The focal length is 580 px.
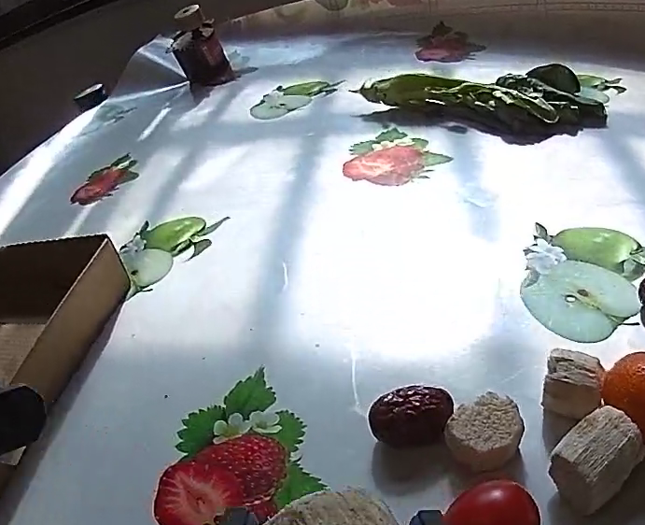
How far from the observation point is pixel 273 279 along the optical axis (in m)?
0.310

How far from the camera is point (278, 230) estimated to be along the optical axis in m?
0.350

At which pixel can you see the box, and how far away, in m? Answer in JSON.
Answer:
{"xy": [76, 290], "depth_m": 0.289}

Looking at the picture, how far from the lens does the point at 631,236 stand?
27.9 cm

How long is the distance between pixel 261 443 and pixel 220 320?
0.086 m

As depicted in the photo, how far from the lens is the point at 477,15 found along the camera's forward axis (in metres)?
0.579

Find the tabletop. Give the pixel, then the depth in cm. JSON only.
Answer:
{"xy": [336, 251], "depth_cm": 31.9}

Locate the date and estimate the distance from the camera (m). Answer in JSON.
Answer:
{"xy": [412, 414], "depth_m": 0.199}

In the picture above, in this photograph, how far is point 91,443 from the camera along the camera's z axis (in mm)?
245

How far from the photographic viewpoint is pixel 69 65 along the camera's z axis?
1536 millimetres

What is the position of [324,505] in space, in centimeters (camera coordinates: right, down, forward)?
(0.0, 4.6, 10.1)

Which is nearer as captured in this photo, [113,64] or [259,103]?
[259,103]

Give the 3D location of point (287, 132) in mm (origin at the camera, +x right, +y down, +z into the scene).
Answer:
(-30, -111, 476)

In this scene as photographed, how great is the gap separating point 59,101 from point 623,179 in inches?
67.06

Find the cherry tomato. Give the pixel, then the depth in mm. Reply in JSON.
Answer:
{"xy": [493, 524], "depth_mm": 152}

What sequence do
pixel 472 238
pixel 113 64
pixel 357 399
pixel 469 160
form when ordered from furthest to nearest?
pixel 113 64 > pixel 469 160 > pixel 472 238 > pixel 357 399

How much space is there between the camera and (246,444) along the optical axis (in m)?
0.226

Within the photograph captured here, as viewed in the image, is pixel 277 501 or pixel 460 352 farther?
pixel 460 352

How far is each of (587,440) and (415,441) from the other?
0.212 feet

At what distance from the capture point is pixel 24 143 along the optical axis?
1.760 meters
